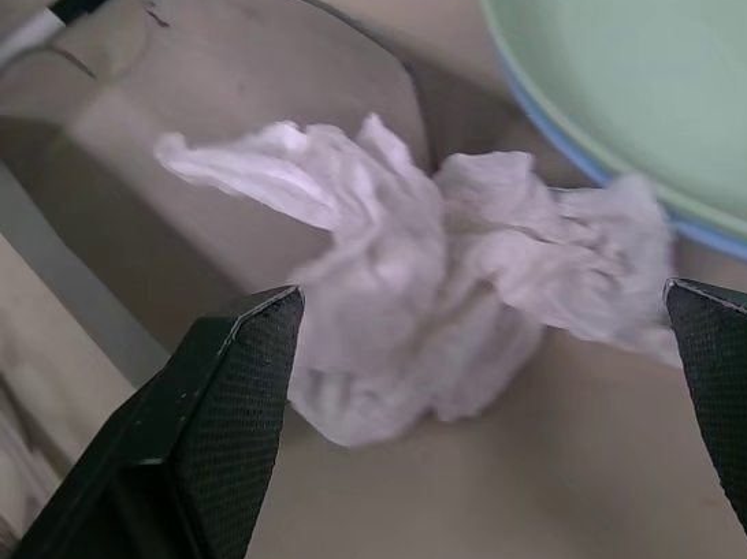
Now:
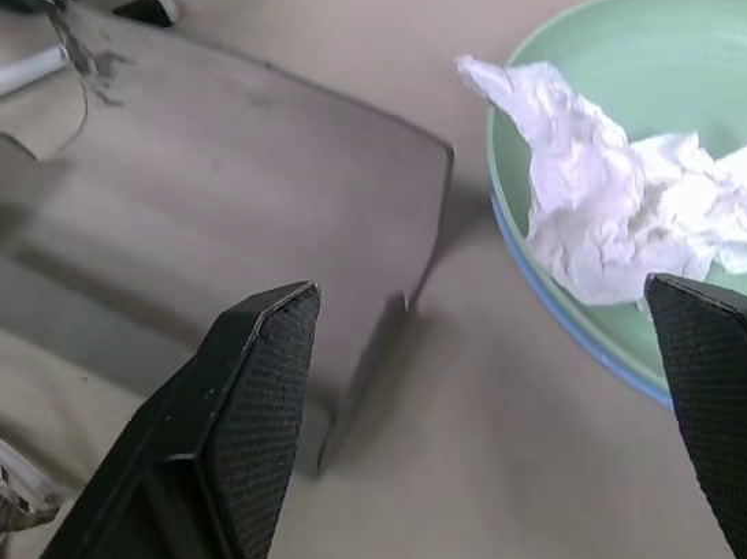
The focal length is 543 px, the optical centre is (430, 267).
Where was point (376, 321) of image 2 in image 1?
hidden
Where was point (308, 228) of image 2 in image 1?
hidden
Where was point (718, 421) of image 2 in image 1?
on the gripper
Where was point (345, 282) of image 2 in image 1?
hidden
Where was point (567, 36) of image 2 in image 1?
out of view
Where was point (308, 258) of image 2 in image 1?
hidden
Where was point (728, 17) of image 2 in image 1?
out of view
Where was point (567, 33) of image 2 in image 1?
out of view
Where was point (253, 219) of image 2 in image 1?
hidden
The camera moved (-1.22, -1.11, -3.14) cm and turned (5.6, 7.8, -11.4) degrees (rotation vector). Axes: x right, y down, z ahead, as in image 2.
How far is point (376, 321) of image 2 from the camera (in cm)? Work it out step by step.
In image 1: hidden, so can't triangulate
Depth by eye ≈ 18.5 cm
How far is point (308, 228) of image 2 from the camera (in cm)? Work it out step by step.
In image 1: hidden, so can't triangulate
Depth by eye ≈ 20.4 cm
